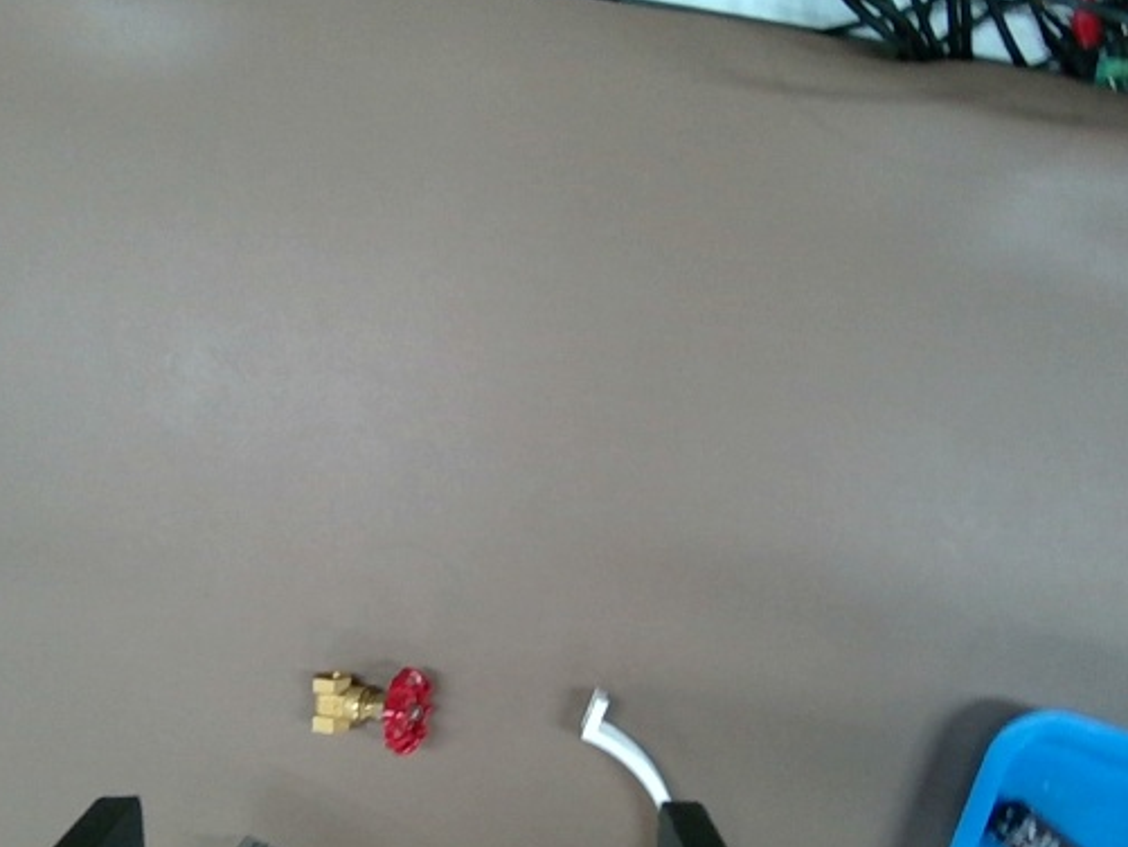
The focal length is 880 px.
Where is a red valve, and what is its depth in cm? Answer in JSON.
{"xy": [410, 690], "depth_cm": 52.0}
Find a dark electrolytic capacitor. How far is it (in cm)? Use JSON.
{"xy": [1016, 825], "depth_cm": 49.8}
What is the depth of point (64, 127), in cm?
56.3
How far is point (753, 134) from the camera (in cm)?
52.2
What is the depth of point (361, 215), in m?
0.546
